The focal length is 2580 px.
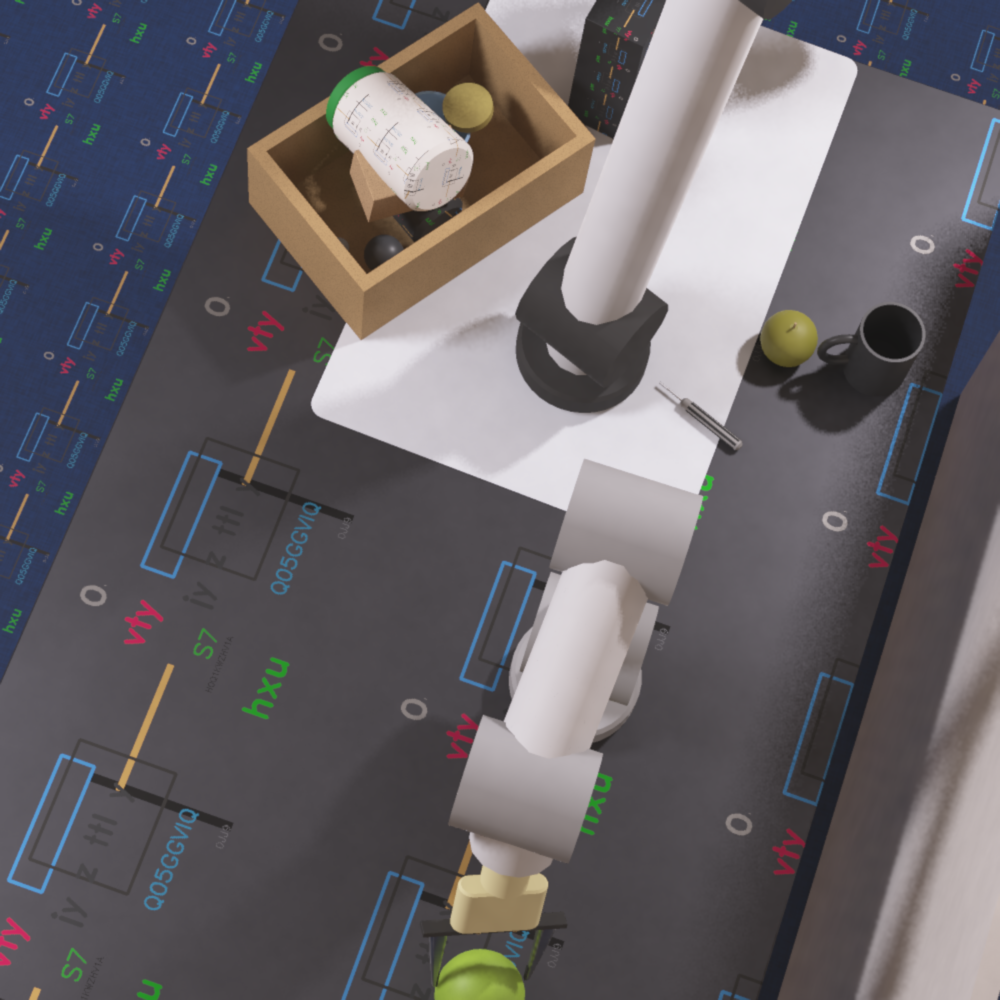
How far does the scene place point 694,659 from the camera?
261.8 centimetres

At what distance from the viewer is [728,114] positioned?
112.00 inches

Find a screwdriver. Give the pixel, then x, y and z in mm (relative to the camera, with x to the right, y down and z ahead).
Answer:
(708, 421), at (218, -82, 2700)

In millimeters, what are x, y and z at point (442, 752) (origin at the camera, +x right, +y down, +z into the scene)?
(-57, 251, 2564)

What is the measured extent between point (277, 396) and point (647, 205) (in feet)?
1.627

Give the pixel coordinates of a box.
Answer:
[611,60]

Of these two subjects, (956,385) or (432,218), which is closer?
(432,218)

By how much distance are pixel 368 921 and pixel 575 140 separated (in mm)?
828

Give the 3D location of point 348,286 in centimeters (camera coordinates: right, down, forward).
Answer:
(-15.5, -21.8, 263.7)

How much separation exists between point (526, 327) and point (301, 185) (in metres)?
0.297

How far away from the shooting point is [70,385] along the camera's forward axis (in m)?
3.447

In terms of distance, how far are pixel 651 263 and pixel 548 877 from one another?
607 mm

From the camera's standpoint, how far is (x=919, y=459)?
2.715m

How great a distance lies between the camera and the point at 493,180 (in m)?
2.791

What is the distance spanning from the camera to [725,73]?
223.4 cm

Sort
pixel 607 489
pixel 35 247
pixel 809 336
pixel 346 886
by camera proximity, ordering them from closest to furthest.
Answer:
pixel 607 489
pixel 346 886
pixel 809 336
pixel 35 247

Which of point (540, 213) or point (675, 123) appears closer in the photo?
point (675, 123)

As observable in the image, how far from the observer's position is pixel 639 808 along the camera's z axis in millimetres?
2559

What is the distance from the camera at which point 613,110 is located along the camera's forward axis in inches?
109.06
